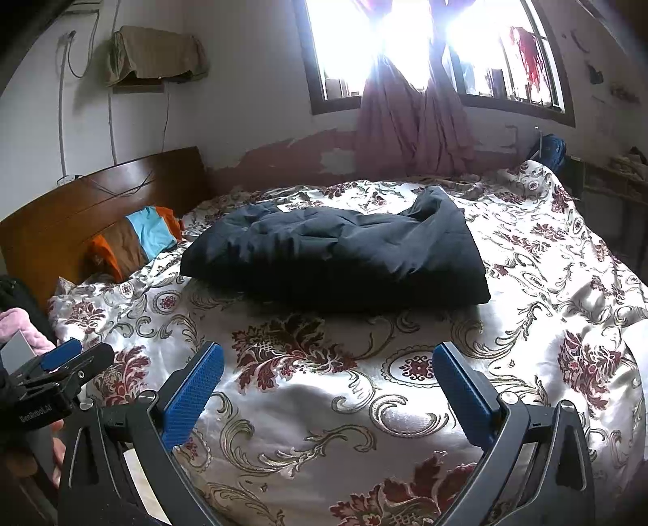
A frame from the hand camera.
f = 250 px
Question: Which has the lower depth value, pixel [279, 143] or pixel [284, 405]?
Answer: Pixel [284, 405]

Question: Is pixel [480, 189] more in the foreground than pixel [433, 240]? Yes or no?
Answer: No

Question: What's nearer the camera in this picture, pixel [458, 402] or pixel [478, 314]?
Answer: Pixel [458, 402]

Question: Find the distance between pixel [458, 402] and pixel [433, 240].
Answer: 26.6cm

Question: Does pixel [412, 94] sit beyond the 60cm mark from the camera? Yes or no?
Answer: Yes

